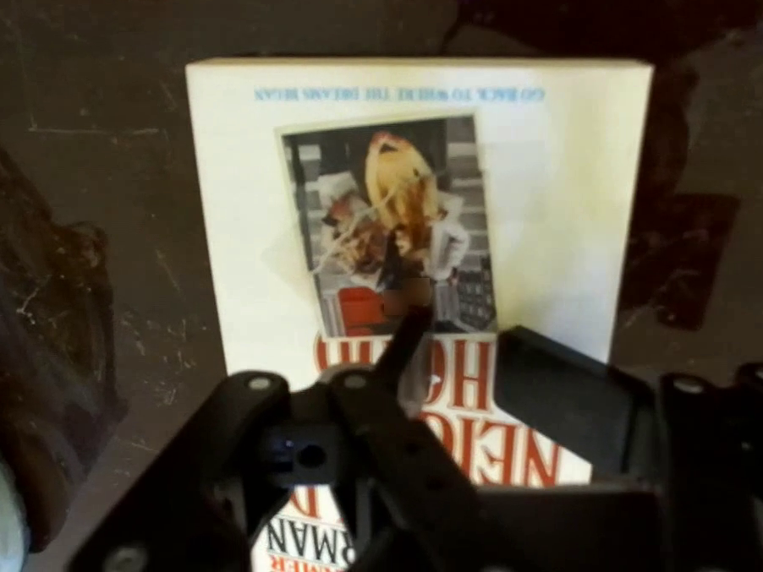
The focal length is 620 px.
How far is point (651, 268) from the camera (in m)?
0.16
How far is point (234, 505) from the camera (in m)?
0.09
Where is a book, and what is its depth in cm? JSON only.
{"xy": [399, 169], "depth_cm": 13.9}
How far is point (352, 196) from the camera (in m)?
0.14
